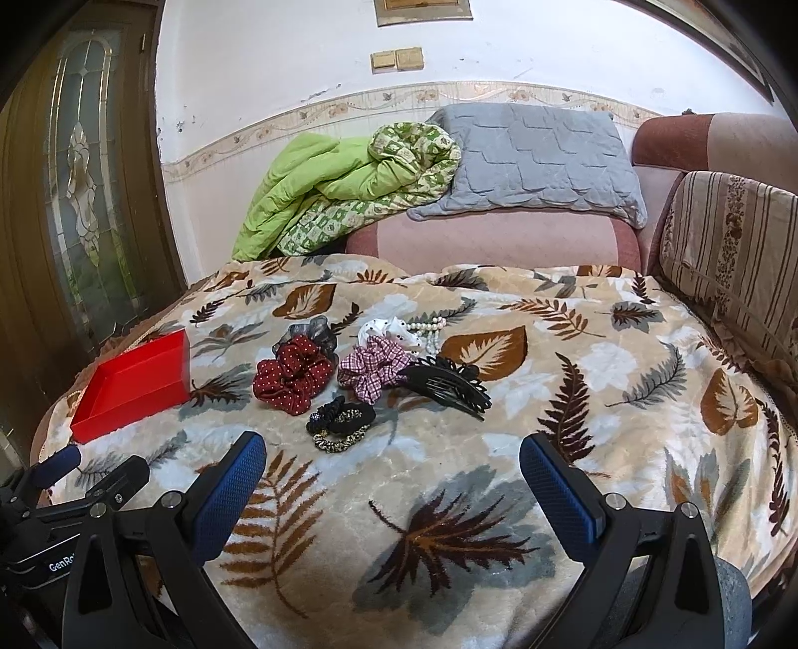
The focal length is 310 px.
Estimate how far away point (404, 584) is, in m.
0.167
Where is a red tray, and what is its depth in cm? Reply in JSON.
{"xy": [145, 379], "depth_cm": 43.0}
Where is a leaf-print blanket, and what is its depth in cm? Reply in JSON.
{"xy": [417, 537], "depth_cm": 19.8}
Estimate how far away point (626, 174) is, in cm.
56.6
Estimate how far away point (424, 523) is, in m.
0.206
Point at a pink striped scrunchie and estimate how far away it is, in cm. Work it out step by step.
Position in the image: (372, 366)
Edges: (353, 388), (397, 344)
Apparent size = √((397 − 353)² + (388 − 344)²) = 62 px
Actual size ≈ 7.8 cm
Depth = focal length × actual size / apparent size = 310 × 7.8 / 62 = 39.0 cm
